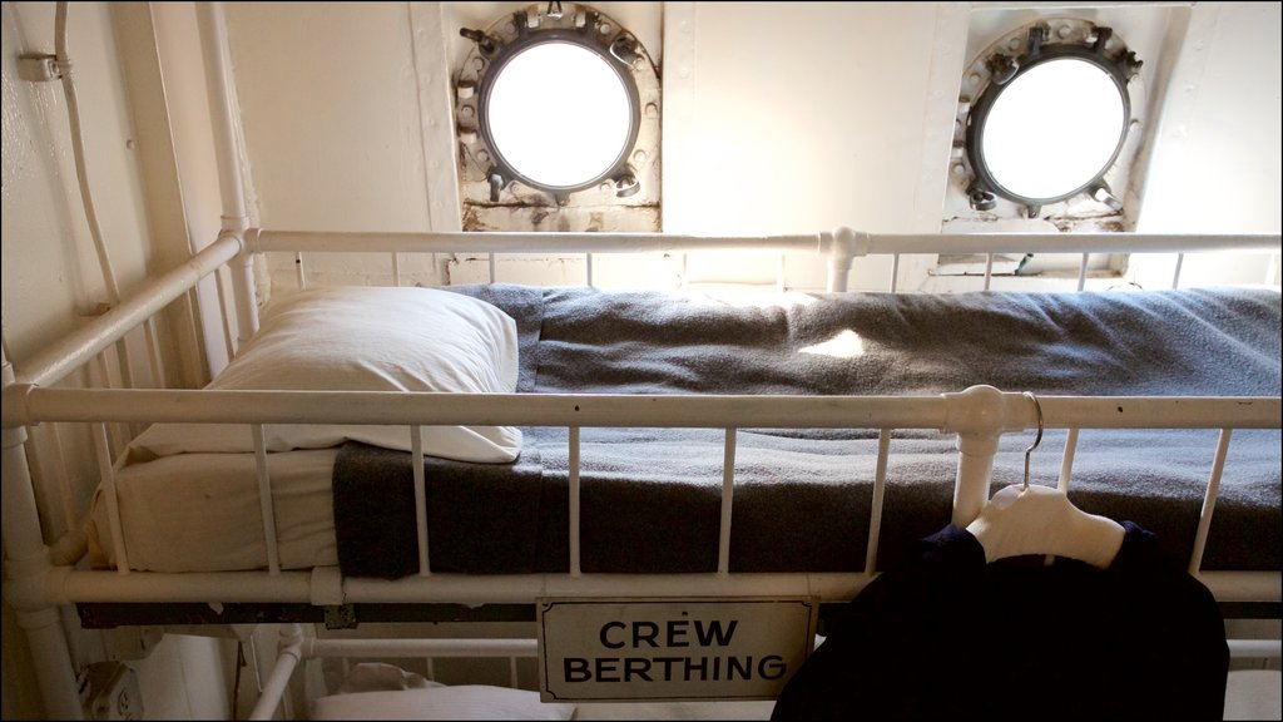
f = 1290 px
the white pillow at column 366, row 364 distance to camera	1.5 m.
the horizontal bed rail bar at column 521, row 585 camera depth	1.4 m.
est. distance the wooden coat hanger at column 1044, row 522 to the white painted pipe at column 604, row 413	0.5 m.
